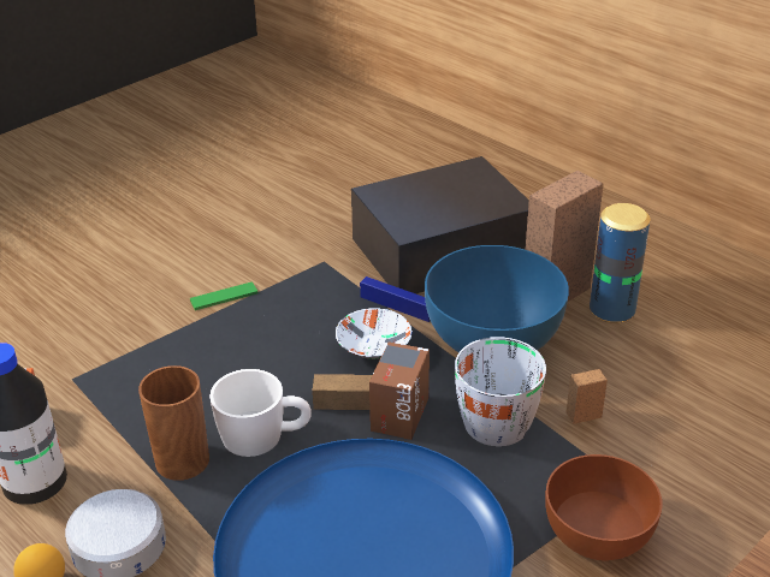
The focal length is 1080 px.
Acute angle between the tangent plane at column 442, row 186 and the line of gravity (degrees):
90°
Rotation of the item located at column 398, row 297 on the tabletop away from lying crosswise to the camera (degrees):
32°
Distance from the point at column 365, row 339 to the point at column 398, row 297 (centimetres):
7.1 centimetres
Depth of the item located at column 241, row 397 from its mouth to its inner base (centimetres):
5.1 centimetres
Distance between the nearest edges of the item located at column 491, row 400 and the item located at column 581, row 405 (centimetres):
3.2 centimetres
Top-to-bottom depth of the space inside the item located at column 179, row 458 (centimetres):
9.7 centimetres
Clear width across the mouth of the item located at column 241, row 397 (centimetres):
6.5 centimetres
